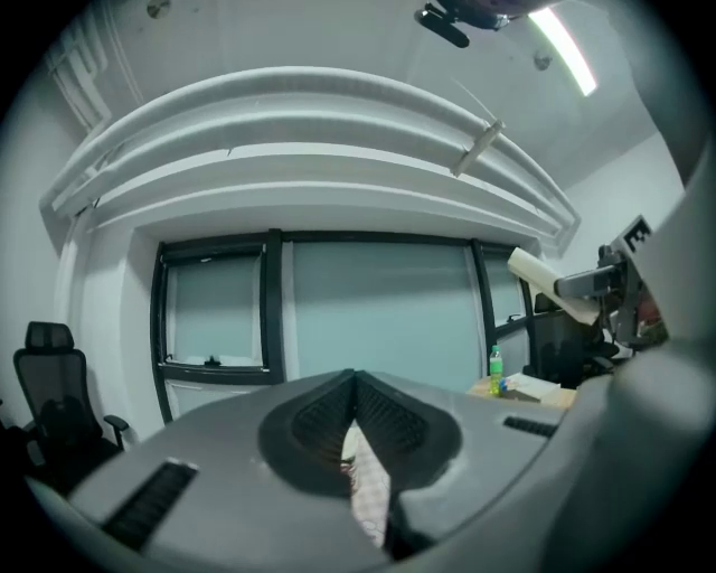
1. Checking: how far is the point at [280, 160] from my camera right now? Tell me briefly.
From where the picture was taken, the point at [280, 160] is about 0.686 m away.
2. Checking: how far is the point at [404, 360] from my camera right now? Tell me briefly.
From where the picture was taken, the point at [404, 360] is about 1.086 m away.
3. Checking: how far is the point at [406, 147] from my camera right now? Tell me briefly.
From where the picture was taken, the point at [406, 147] is about 0.672 m away.
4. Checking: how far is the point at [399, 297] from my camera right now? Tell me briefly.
From where the picture was taken, the point at [399, 297] is about 1.162 m away.
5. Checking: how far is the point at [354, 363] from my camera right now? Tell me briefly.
From where the picture was taken, the point at [354, 363] is about 1.015 m away.
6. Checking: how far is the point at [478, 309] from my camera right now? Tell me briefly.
From where the picture was taken, the point at [478, 309] is about 1.288 m away.
